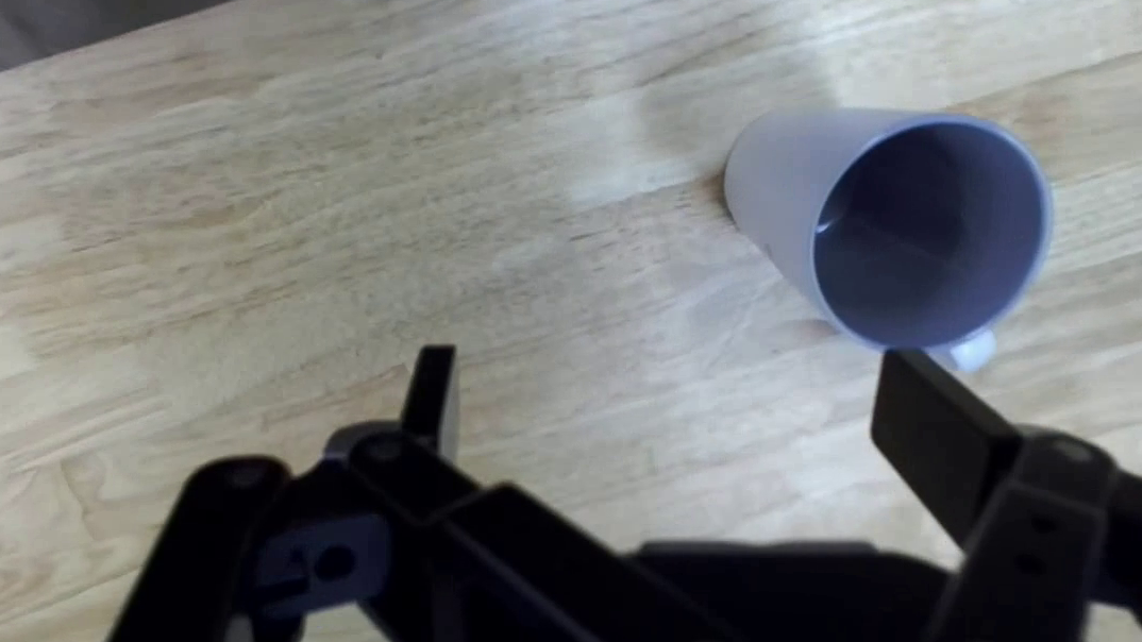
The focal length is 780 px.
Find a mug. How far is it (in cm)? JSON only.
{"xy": [887, 201], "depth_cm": 35.7}
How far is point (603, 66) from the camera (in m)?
0.368
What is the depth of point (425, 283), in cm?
39.5
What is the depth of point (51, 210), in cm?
37.8
